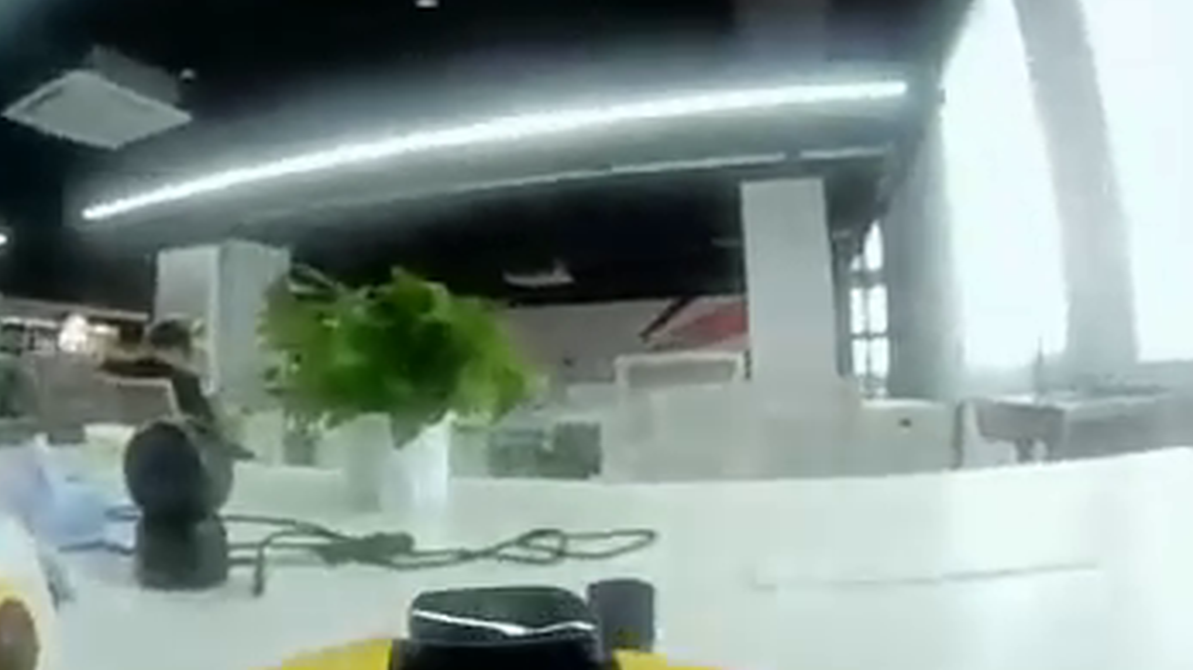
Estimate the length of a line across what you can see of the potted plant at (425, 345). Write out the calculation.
Physical size ~ 26.3 cm
Opposite edges: (318, 424), (484, 302)
Size in the image = sqrt((484 - 318)**2 + (424 - 302)**2) = 206 px
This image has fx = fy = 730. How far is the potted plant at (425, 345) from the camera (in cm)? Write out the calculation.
Distance = focal length * physical size / size in the image = 730 * 26.3 / 206 = 93.2 cm
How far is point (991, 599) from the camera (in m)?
0.408
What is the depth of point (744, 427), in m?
1.432
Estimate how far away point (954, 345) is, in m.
3.669
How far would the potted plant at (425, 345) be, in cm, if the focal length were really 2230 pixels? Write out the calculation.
Distance = focal length * physical size / size in the image = 2230 * 26.3 / 206 = 284.7 cm
